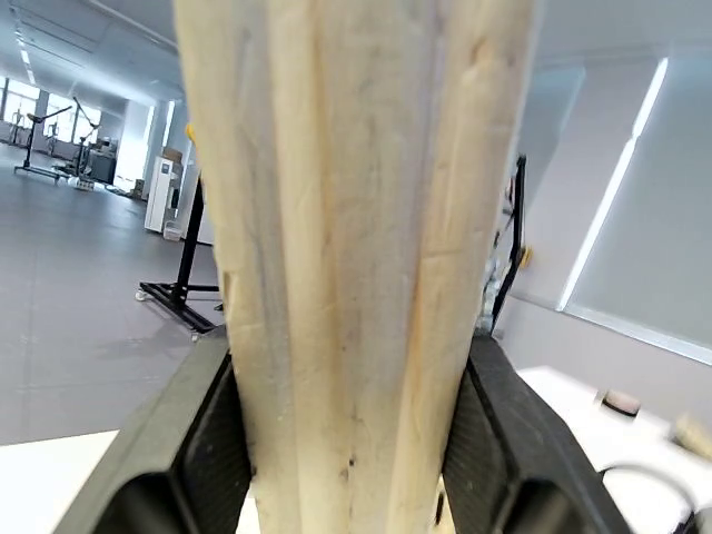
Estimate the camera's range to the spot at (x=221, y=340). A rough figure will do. ~7 cm
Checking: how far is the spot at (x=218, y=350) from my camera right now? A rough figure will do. ~7 cm
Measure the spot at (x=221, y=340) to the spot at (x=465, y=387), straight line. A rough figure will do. ~5 cm
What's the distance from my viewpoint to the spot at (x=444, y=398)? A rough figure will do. ~7 cm
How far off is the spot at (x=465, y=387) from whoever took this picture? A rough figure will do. ~7 cm
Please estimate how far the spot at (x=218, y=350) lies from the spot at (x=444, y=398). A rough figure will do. ~5 cm
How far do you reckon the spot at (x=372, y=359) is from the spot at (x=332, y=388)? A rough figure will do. ~1 cm
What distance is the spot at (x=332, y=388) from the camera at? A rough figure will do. ~6 cm
